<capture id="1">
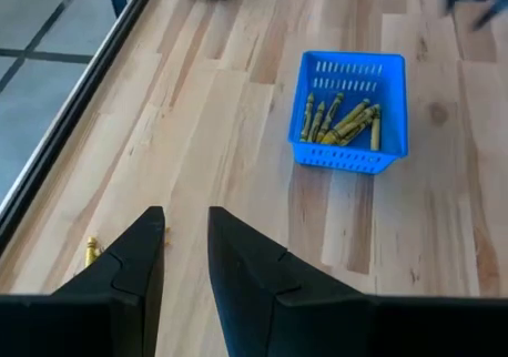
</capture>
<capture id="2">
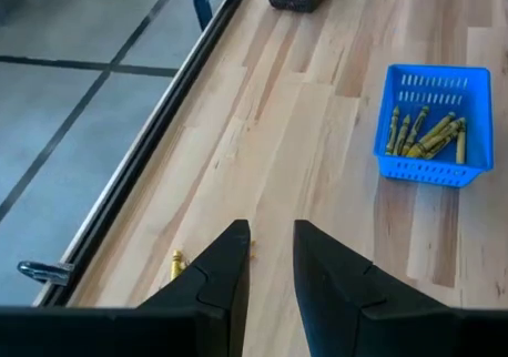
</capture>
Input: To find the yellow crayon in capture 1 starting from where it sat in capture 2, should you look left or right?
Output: left
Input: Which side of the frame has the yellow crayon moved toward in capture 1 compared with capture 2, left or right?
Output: left
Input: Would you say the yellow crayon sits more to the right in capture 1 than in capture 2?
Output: no
